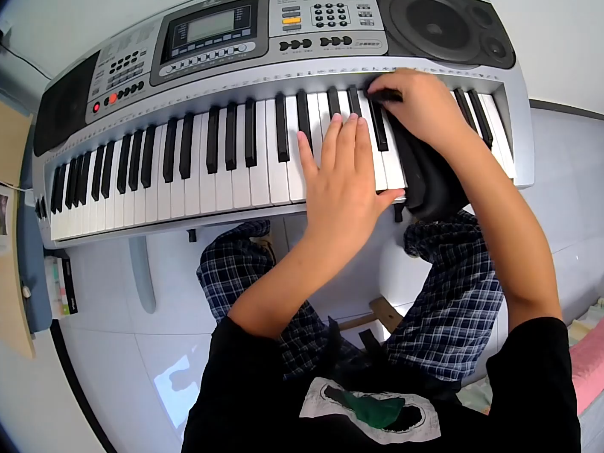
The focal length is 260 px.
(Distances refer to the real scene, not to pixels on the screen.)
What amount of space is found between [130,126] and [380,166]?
1.242 ft

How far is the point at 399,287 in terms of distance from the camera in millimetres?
866

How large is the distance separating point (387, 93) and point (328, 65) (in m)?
0.081

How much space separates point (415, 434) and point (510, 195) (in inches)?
10.78

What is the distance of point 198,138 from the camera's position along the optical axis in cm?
32.2

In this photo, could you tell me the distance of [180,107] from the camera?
1.044 feet

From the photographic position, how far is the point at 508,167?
11.18 inches

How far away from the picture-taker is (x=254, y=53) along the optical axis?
0.908ft

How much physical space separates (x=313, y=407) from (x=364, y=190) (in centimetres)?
24.0

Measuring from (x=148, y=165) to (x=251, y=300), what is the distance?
0.236 meters

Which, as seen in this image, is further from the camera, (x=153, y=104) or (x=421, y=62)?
(x=153, y=104)

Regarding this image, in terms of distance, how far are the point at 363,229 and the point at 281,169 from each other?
0.397ft

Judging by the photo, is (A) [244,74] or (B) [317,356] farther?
(B) [317,356]

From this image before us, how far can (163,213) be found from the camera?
1.040 feet

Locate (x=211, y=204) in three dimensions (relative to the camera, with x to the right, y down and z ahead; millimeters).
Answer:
(-113, -26, 310)

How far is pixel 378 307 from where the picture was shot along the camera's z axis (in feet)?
2.691

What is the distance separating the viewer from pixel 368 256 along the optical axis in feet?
2.994

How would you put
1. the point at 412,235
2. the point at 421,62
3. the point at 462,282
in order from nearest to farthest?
1. the point at 421,62
2. the point at 462,282
3. the point at 412,235

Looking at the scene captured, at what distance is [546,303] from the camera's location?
181 mm

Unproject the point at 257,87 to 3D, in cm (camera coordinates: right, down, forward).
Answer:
(-6.7, -18.8, 32.0)

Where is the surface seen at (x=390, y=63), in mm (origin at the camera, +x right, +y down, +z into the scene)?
(104, -206, 269)

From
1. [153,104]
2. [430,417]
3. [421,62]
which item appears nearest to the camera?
[430,417]

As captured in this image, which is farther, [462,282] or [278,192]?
[462,282]
